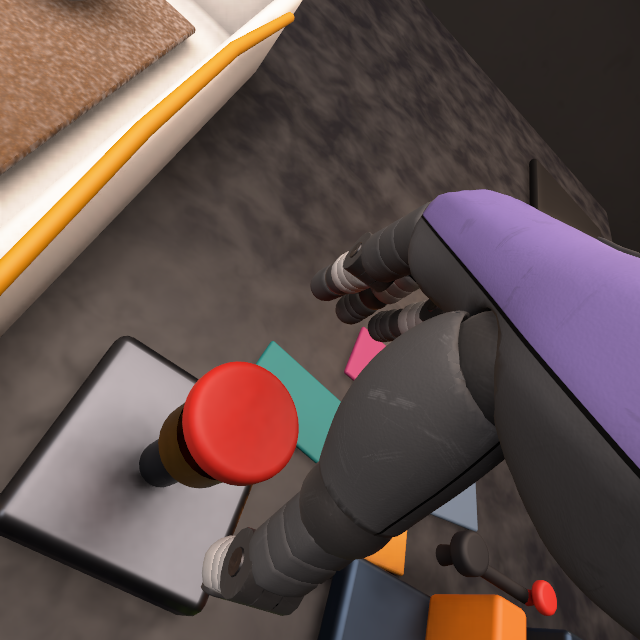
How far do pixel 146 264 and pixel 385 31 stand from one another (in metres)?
0.68

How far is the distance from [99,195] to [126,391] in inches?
4.30

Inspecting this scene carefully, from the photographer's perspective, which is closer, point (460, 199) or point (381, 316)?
point (460, 199)

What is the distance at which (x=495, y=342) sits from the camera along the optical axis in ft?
0.26

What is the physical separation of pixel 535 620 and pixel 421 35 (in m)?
0.94

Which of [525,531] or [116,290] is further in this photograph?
[525,531]

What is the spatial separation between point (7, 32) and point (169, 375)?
26.2 cm

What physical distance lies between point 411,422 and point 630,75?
1.46 metres

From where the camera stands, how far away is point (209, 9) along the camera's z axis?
494mm

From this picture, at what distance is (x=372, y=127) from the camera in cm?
64.2

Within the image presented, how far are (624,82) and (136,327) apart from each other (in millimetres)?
1366

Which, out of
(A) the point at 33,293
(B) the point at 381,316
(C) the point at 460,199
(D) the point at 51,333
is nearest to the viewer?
(C) the point at 460,199

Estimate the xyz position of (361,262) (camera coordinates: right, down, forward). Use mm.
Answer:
(14, -20, 163)

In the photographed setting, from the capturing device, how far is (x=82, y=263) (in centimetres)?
31.9

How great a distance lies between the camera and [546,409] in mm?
62

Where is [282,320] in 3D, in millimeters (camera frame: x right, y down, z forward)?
(-32, 0, 406)

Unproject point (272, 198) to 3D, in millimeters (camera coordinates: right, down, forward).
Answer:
(-46, -118, 461)

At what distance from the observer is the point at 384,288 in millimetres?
168

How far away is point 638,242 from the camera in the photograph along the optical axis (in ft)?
4.83

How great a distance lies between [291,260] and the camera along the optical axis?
0.44 meters

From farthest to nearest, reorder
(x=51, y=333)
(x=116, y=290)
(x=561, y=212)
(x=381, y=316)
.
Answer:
(x=561, y=212) > (x=116, y=290) > (x=51, y=333) > (x=381, y=316)

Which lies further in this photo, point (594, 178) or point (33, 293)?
point (594, 178)

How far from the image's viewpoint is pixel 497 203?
0.11 metres
